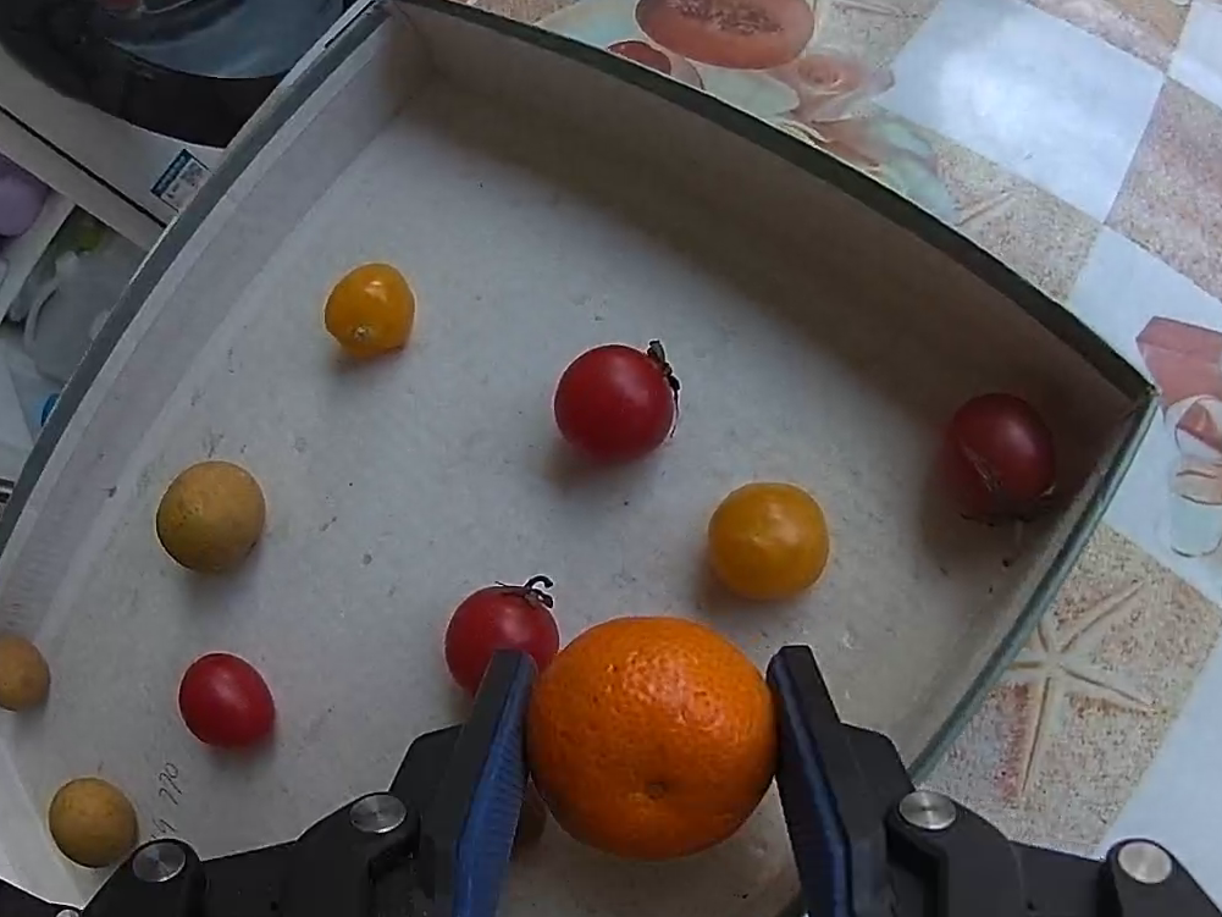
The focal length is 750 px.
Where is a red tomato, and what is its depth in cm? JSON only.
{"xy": [615, 401], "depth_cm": 13.8}
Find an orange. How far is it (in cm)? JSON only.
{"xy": [650, 730], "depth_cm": 9.8}
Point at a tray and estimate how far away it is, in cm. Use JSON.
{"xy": [560, 197], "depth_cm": 17.5}
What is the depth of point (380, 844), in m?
0.071
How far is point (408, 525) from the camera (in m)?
0.163
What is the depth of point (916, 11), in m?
0.170
